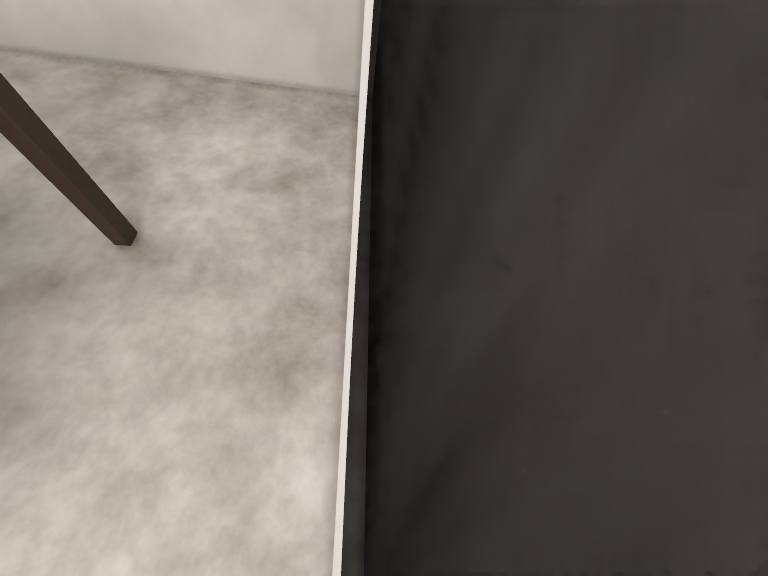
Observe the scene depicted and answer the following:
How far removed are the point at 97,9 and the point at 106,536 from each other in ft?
7.311

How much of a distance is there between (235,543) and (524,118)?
106.0 cm

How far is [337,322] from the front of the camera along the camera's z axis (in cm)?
110.8

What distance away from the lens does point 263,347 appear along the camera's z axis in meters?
1.029

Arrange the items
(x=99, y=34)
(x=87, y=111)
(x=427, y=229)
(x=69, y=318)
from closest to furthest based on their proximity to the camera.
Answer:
(x=427, y=229)
(x=69, y=318)
(x=87, y=111)
(x=99, y=34)

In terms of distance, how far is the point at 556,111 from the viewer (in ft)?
0.411

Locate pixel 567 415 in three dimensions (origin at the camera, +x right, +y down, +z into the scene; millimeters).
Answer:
(66, 46, 109)

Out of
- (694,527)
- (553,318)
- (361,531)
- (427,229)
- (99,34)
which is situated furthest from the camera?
(99,34)

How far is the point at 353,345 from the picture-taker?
1.073m

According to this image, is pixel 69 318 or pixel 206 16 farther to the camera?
pixel 206 16

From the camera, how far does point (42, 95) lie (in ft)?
4.925

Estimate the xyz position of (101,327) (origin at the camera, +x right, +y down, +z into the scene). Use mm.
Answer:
(-919, 128, 994)

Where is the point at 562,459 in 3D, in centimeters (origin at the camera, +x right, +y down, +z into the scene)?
(6.5, 6.2, 11.1)

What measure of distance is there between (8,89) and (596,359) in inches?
48.74

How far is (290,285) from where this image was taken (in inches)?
45.61

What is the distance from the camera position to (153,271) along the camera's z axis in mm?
1115

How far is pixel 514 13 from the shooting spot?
165 mm

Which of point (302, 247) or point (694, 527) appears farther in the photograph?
point (302, 247)

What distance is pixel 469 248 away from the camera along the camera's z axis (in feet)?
0.684

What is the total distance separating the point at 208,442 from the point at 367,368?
19.86 inches

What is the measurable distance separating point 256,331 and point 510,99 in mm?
1054

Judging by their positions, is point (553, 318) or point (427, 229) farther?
point (427, 229)

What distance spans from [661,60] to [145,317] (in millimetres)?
1300
